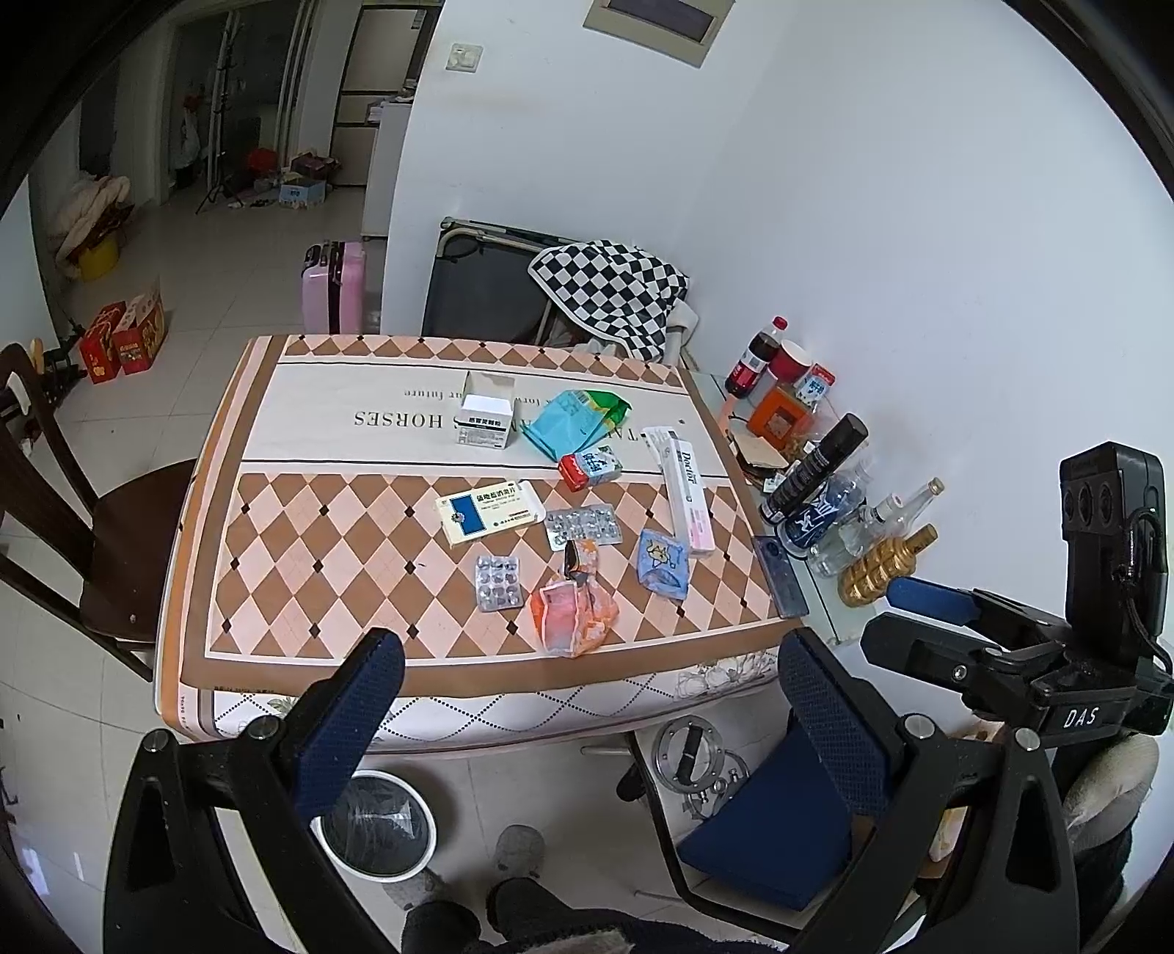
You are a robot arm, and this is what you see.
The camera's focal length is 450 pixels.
Operator: If you stretched a string from the teal bag at 577,426 straight to the long toothpaste box at 688,489, how long would it be in cm? Return JSON.
Robot: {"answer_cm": 20.5}
Operator: If you stretched a string from the white box at 486,421 straight to the chair at 483,291, how long would it be in cm? Return JSON.
Robot: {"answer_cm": 89.6}
Operator: If you stretched a string from the pink suitcase at 334,287 straight to the small carton at 591,469, how long would it be in cm? Return JSON.
Robot: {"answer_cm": 126.9}
Operator: If you stretched a string from the blue wrapper at 662,562 straight to the dark phone at 782,577, how long would it be in cm? Return JSON.
Robot: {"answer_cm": 25.5}
Operator: If you stretched a string from the blue-and-white medicine box at 489,511 straight to the diamond-patterned table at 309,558, how long would it be in cm? Return JSON.
Robot: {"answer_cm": 25.0}
Operator: Which is closer to the camera if you compare the orange crumpled wrapper at 574,617 and the white box at 486,421? Return JSON.
Robot: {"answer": "orange crumpled wrapper"}
